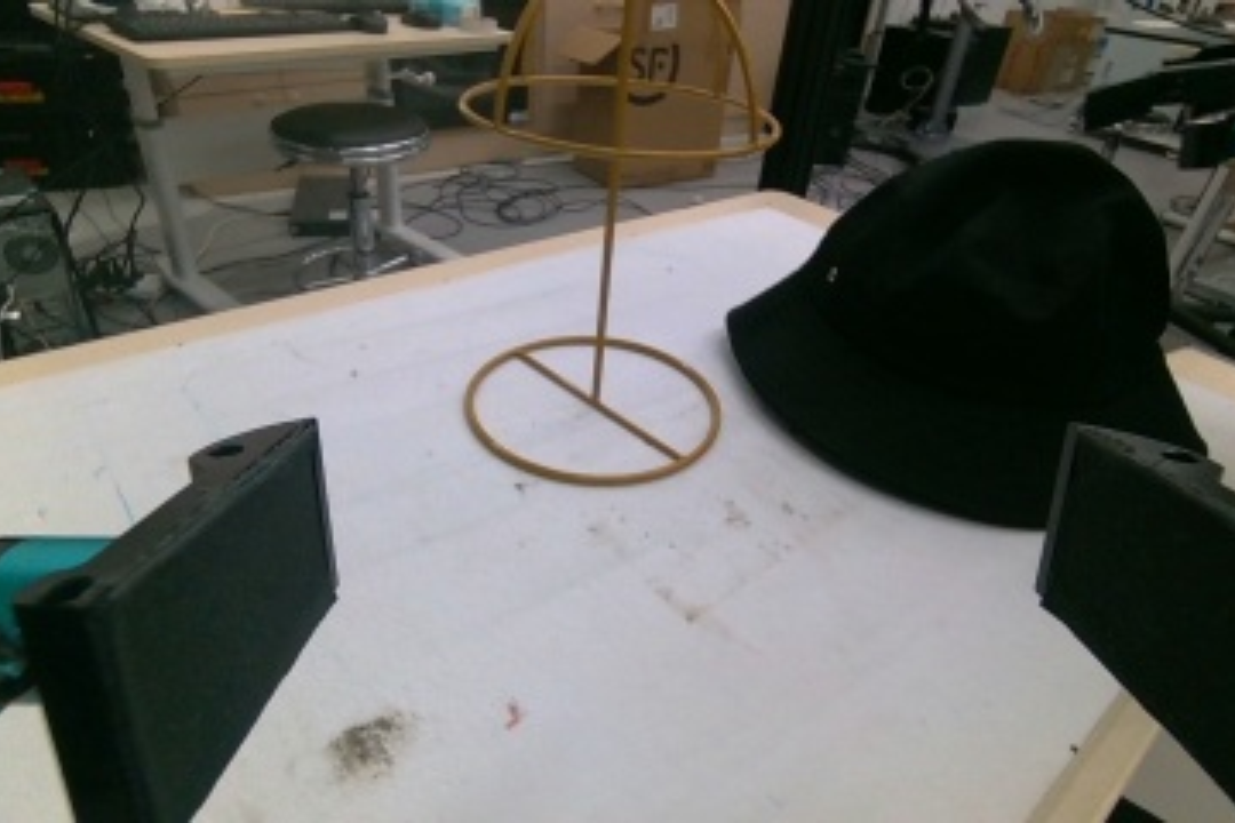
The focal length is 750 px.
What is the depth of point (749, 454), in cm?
44.3
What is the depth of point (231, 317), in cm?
53.2
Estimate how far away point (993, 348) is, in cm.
41.9
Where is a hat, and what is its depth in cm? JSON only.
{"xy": [955, 334], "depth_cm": 42.6}
